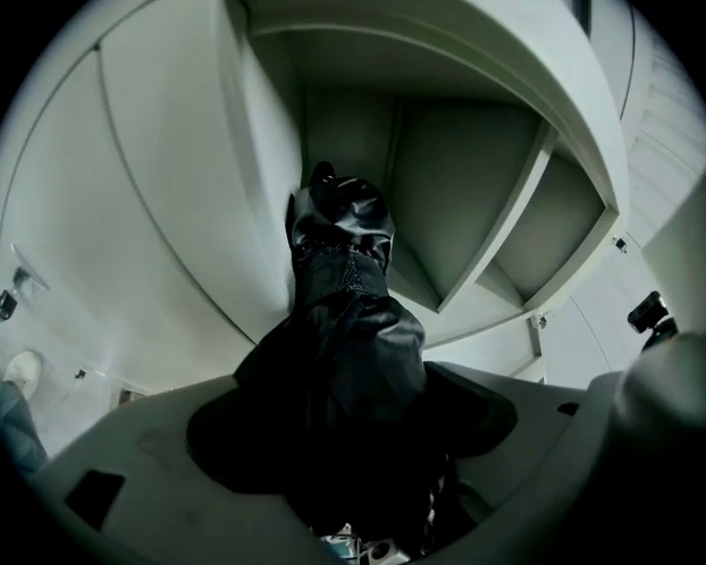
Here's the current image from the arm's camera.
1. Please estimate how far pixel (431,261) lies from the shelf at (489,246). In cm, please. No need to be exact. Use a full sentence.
Taking depth into account, pixel (431,261) and the shelf at (489,246) are 11 centimetres apart.
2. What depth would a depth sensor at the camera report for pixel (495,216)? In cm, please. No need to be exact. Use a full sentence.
The depth of pixel (495,216) is 13 centimetres.
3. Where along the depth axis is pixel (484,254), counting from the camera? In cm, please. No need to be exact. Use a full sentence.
Pixel (484,254) appears at a camera distance of 16 centimetres.
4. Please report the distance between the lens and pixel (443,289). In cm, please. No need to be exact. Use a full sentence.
The range from the camera to pixel (443,289) is 23 centimetres.
